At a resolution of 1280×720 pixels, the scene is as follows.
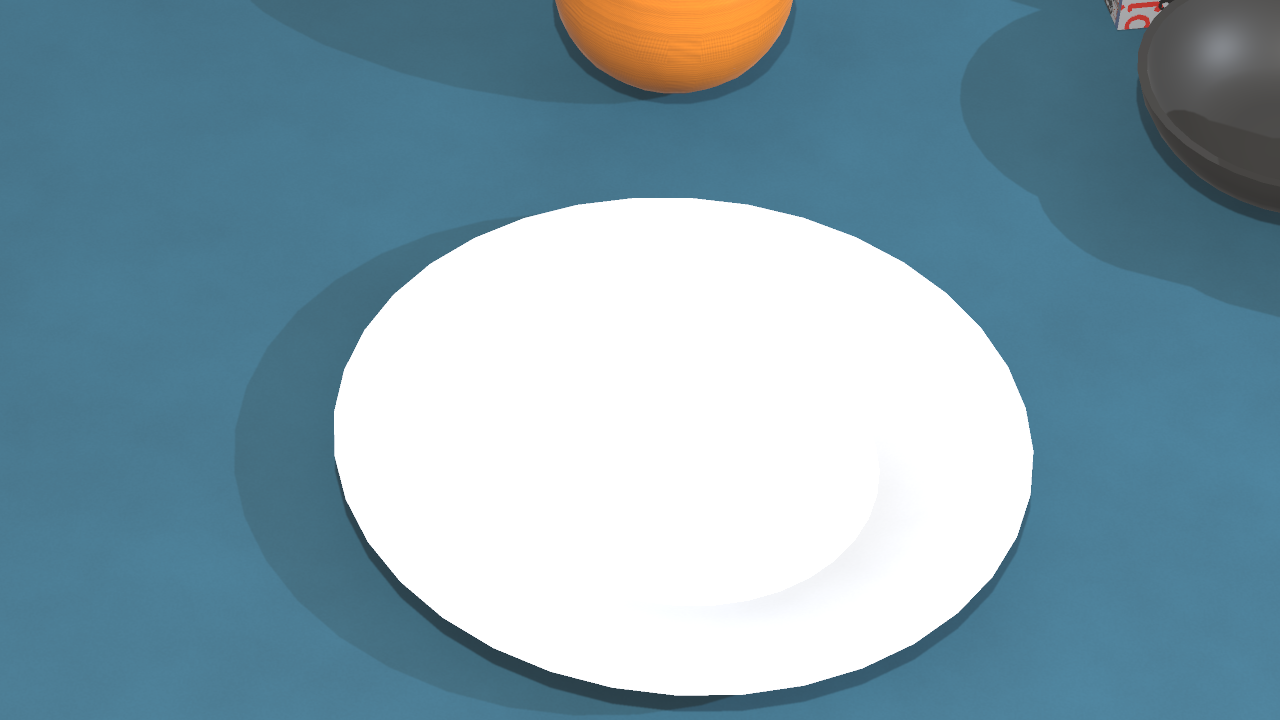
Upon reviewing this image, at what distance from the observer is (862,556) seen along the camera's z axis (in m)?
1.148

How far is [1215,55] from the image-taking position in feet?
4.277

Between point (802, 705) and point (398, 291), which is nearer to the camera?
point (802, 705)

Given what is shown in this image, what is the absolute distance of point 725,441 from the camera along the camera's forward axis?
1.181 metres

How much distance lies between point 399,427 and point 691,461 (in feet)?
0.274

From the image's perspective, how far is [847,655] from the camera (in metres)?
1.110

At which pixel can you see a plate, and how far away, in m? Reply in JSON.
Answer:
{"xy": [683, 446], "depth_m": 1.178}

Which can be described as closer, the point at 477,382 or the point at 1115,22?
the point at 477,382

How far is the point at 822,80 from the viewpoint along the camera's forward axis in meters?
1.304

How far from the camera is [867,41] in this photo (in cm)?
131.9

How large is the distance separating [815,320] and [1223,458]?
0.125 meters

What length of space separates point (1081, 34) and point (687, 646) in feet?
1.014

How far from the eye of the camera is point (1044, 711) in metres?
1.119

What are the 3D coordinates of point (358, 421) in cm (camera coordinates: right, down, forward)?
(-7.9, 1.7, 116.4)

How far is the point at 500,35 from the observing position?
1312 mm

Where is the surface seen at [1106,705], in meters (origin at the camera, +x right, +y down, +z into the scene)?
(0.127, 0.094, 1.121)

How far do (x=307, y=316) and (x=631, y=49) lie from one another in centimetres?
13.3

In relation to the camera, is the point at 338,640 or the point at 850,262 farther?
the point at 850,262
